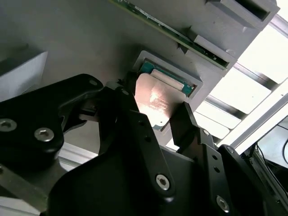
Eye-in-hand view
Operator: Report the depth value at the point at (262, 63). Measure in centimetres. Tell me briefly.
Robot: 15.5 cm from the camera.
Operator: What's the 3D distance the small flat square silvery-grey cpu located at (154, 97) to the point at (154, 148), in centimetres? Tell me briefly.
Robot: I get 7.2 cm.
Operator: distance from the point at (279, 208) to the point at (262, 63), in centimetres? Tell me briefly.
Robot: That's roughly 12.0 cm.
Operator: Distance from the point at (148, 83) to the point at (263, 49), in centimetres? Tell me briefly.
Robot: Somewhere around 10.2 cm.
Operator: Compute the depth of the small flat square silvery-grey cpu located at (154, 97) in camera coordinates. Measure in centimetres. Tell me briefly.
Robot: 14.3 cm or so.
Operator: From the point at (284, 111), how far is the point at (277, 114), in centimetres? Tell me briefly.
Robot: It's about 0.7 cm.
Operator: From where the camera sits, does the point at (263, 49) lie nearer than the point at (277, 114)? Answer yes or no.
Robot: yes
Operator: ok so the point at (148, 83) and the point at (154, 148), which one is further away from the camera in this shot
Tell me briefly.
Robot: The point at (148, 83) is farther.
